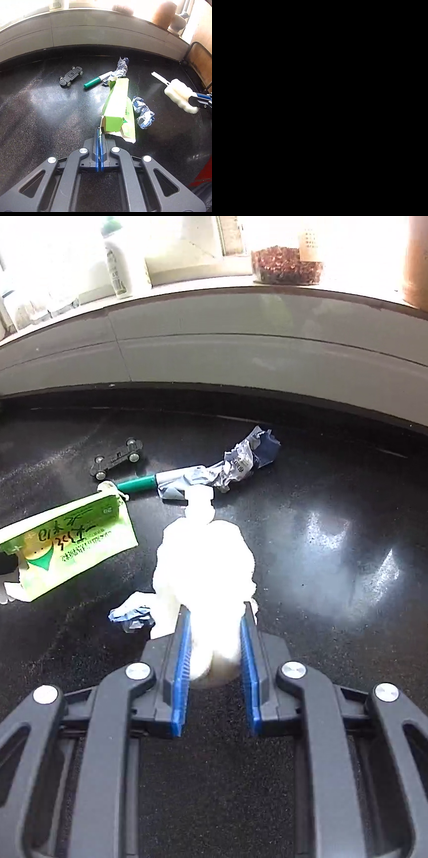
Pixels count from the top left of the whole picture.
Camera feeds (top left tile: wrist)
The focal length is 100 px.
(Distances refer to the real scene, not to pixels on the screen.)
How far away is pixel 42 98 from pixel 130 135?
21.5 centimetres

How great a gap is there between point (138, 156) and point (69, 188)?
0.183 metres

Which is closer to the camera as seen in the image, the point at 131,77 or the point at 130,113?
the point at 130,113

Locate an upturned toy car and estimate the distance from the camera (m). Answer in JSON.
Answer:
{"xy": [71, 78], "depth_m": 0.245}

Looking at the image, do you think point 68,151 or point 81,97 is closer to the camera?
point 68,151

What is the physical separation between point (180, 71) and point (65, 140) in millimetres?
634

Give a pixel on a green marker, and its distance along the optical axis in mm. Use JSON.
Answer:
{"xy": [97, 80], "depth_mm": 255}

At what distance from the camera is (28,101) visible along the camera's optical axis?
200mm

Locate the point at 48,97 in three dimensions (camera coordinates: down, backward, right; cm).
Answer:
(-2.3, -21.8, -14.3)

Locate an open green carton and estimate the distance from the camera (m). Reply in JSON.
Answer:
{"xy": [117, 104], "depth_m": 0.119}

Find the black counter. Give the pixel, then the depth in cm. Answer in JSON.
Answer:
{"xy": [31, 114], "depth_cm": 18.6}

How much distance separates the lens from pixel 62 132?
7.24 inches

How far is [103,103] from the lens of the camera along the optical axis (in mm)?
237

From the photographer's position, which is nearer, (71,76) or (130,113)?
(130,113)

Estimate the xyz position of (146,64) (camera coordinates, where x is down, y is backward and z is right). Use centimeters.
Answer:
(-17.0, -37.3, 17.1)

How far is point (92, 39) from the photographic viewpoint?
0.953ft

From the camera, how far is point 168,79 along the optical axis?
360mm

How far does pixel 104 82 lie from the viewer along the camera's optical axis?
26.3 centimetres

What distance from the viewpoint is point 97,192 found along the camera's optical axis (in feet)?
0.445

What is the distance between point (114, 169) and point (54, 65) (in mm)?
330

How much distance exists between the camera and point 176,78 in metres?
0.390
